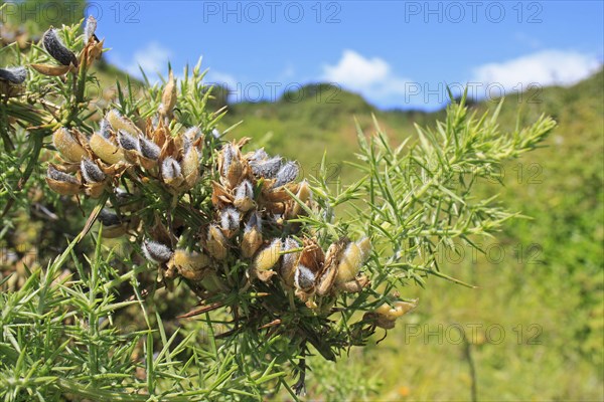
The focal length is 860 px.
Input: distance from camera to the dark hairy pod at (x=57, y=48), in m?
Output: Around 0.279 meters
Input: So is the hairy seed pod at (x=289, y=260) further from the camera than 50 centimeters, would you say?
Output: No
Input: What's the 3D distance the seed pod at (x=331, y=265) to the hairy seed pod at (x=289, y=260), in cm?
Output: Around 1.3 centimeters
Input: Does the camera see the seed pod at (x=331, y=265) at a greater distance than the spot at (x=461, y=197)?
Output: No
